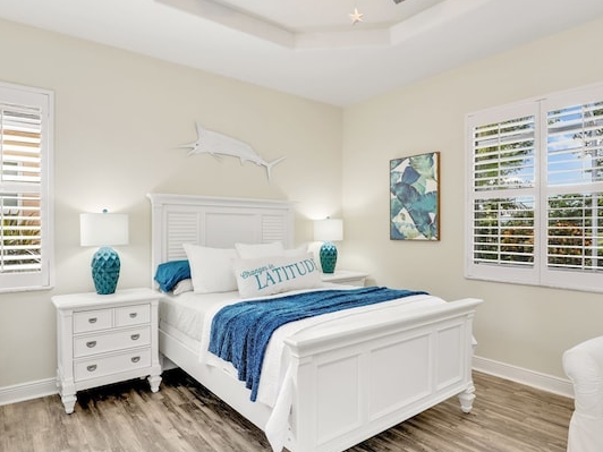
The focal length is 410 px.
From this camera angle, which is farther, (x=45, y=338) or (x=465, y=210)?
(x=465, y=210)

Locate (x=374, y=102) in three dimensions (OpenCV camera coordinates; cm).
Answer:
(83, -140, 471)

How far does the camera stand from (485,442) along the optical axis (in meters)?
2.45

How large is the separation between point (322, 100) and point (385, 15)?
5.55 ft

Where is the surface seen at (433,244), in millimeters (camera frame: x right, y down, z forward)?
(1300, 179, 4087)

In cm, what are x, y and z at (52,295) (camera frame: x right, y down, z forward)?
(-192, 53, 314)

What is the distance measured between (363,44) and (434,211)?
1678mm

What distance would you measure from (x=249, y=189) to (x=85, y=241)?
5.67 feet

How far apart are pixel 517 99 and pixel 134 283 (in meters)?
3.59

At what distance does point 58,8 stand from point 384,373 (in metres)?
3.22

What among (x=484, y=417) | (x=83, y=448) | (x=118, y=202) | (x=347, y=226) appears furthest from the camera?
(x=347, y=226)

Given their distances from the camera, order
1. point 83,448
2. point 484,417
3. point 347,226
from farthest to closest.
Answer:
point 347,226 > point 484,417 > point 83,448

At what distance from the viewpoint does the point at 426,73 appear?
13.2 feet

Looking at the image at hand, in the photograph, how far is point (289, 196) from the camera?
4636mm

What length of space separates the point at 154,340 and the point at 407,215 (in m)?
2.69

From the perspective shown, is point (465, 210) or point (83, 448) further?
point (465, 210)

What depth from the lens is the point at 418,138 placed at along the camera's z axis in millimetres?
4228

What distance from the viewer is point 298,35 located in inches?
137

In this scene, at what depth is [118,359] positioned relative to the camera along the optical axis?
3.01 metres

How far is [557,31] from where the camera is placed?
3.19 meters

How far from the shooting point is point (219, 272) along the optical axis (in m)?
3.39

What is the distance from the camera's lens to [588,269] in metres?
3.05

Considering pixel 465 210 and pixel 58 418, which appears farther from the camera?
pixel 465 210
